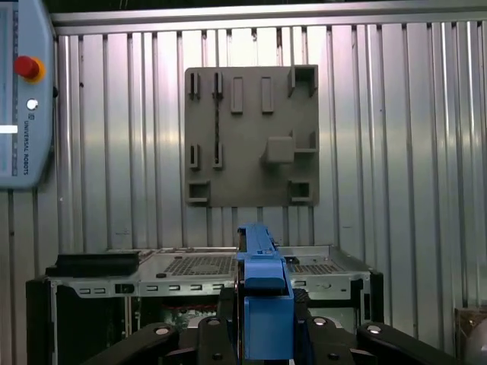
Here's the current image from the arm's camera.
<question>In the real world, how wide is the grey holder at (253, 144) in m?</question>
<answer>Approx. 0.201 meters</answer>
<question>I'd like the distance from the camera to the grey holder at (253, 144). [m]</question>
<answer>Approx. 0.468 meters</answer>
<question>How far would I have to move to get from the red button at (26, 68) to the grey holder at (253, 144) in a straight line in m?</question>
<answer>Approx. 0.341 meters</answer>
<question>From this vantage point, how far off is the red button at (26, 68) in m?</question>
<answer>Approx. 0.422 meters</answer>
